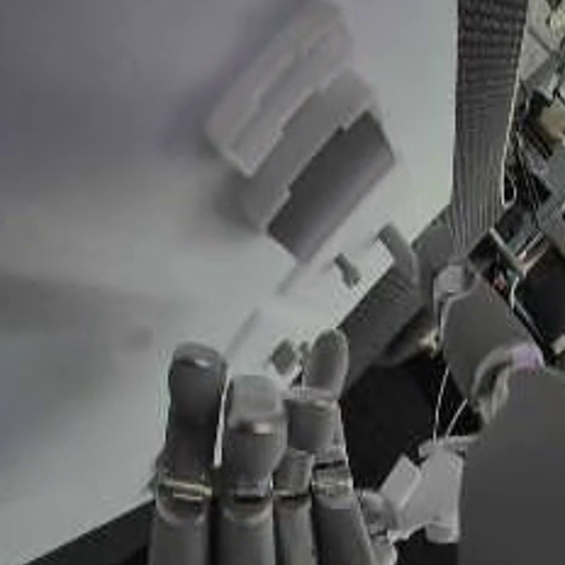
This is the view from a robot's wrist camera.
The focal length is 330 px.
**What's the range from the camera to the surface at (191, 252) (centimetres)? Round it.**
roughly 15 cm

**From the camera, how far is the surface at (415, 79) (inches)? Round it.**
roughly 6 in

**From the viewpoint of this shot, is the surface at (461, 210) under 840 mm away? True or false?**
true

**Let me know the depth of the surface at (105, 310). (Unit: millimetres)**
roughly 134 mm

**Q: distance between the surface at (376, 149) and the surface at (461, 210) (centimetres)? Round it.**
roughly 31 cm

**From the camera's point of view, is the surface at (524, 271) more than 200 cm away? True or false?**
false

